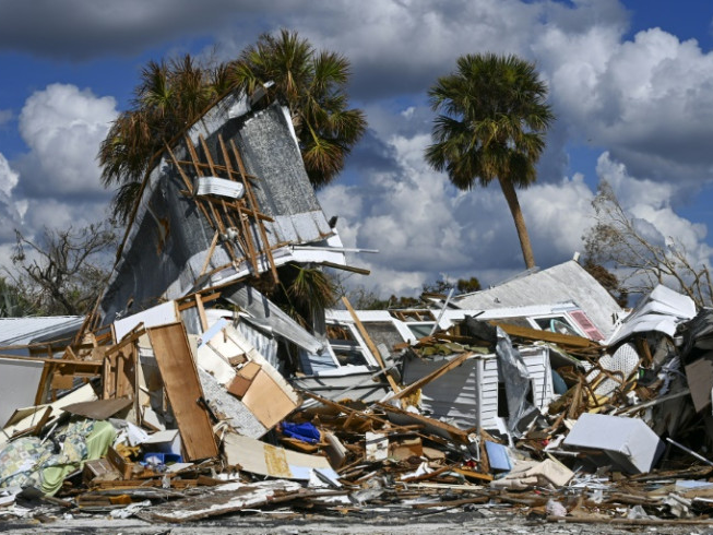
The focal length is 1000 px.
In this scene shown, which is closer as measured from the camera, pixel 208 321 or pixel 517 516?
pixel 517 516

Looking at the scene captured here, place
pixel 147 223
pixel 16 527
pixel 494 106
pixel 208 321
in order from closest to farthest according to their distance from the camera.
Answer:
pixel 16 527, pixel 208 321, pixel 147 223, pixel 494 106

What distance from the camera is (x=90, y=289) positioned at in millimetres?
36364

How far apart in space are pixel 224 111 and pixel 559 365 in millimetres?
7405

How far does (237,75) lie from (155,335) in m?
6.39

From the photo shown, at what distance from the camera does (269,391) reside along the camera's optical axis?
14.0 meters

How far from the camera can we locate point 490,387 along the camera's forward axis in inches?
584

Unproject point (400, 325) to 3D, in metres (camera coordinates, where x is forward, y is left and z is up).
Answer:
(18.79, -0.82, -1.10)

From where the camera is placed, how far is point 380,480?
12.5 meters

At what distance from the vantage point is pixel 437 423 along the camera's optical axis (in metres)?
13.9

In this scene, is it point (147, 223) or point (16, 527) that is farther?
point (147, 223)

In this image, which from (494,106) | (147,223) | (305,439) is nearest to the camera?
(305,439)

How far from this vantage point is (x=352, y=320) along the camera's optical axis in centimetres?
1875

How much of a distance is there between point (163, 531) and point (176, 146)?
33.4 ft

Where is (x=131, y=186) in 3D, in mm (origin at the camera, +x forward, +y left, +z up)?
(21259, 4781, 1729)

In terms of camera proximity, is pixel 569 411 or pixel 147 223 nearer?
pixel 569 411

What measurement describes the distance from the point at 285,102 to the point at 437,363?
612cm

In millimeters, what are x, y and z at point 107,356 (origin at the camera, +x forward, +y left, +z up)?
(14715, 3662, -1309)

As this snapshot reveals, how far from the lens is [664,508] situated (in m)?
10.4

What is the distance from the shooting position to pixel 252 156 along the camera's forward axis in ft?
59.3

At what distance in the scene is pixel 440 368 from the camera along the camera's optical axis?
15127 mm

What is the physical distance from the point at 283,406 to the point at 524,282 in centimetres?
1067

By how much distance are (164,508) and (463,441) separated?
15.5ft
